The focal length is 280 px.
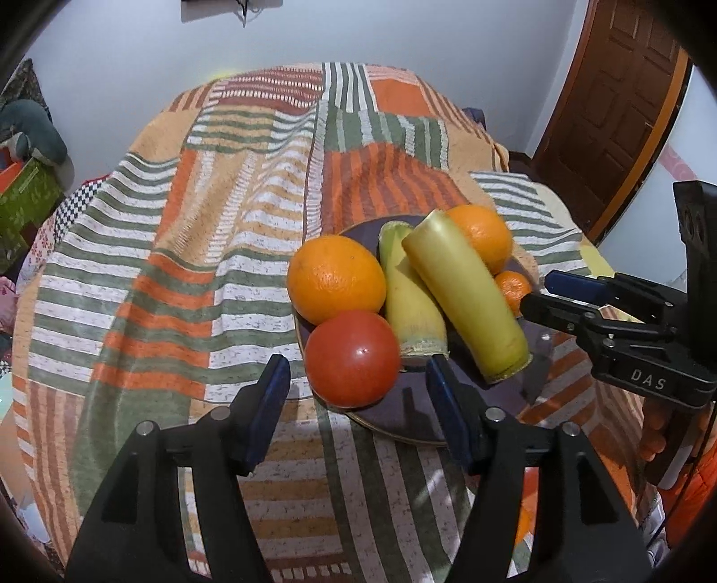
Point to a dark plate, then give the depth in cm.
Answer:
(417, 417), 14.7 cm

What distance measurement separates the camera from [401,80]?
478 millimetres

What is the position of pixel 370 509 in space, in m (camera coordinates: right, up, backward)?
(0.006, -0.121, -0.116)

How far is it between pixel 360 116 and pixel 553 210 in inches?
13.14

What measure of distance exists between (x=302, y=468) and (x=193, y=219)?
0.721 ft

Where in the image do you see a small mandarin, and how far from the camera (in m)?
[513, 287], 0.179 m

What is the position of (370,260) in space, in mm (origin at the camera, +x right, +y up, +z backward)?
(7, 18, -168)

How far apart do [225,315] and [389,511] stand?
16.3 cm

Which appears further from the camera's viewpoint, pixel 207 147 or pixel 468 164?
pixel 468 164

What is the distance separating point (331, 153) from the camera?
1.033 feet

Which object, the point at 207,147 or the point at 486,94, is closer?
the point at 207,147

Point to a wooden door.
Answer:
(614,103)

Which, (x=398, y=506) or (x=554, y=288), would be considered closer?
(x=398, y=506)

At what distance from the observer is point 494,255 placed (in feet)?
0.563

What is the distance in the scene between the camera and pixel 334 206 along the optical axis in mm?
241

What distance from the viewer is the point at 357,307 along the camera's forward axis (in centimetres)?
15.3

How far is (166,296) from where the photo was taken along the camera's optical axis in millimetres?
178

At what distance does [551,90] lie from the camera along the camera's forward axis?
123.2 cm

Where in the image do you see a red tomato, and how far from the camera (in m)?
(352, 359), 0.121 m

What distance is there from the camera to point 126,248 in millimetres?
194

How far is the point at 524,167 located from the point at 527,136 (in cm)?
26.9
